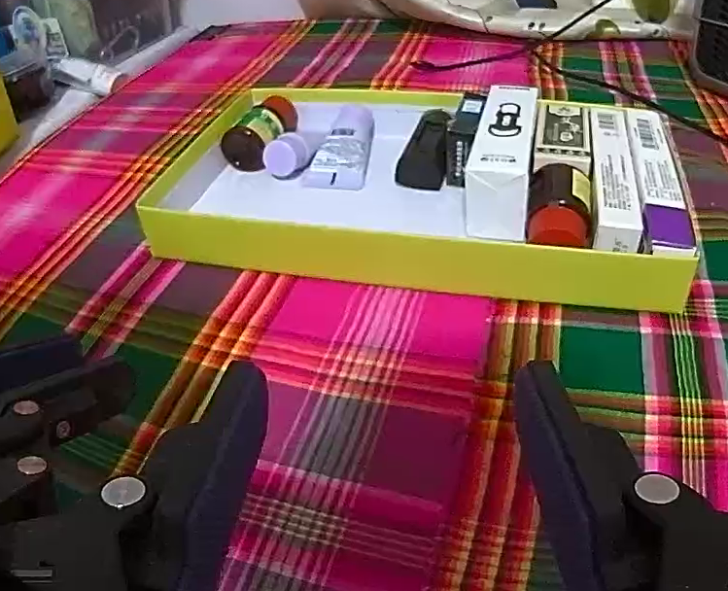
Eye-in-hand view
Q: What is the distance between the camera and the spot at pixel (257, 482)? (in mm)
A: It's 213mm away.
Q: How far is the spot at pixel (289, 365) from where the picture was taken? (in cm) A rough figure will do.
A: The camera is 25cm from the spot at pixel (289, 365).
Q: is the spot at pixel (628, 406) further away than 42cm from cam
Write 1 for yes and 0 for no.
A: 0
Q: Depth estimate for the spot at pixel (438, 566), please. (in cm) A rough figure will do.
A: 18cm from the camera.
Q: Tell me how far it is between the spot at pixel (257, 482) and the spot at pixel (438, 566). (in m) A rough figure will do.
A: 0.07m or so.
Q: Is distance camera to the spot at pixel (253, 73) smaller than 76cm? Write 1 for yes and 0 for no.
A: 1
